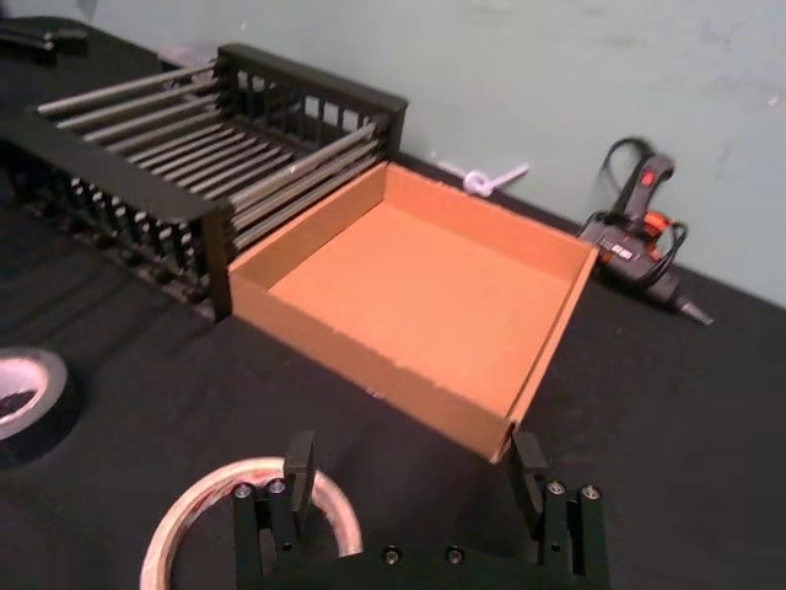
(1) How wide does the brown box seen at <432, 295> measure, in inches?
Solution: 7.9 in or so.
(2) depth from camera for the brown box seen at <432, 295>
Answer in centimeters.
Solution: I'd say 36.8 cm.
